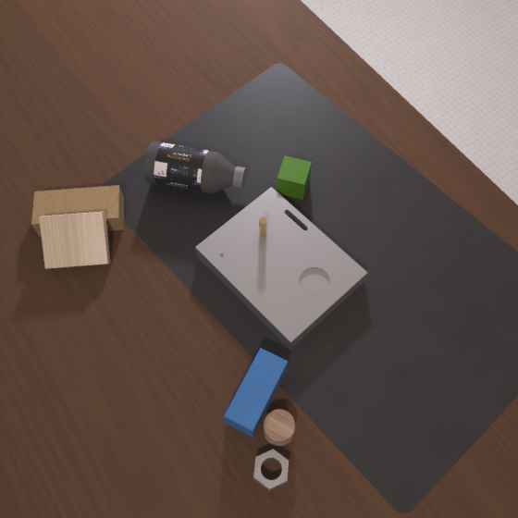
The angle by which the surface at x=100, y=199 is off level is 0°.
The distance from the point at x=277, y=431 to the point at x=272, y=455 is 3cm.
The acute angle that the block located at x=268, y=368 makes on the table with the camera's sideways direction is 63°.
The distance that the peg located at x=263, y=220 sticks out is 4cm.
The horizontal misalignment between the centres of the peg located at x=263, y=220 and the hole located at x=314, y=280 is 10cm.
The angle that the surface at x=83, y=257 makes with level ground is 34°.
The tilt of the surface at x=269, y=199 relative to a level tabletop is 0°.
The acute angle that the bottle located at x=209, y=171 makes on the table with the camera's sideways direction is 12°.
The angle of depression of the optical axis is 63°.
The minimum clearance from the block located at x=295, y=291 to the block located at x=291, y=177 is 1cm.
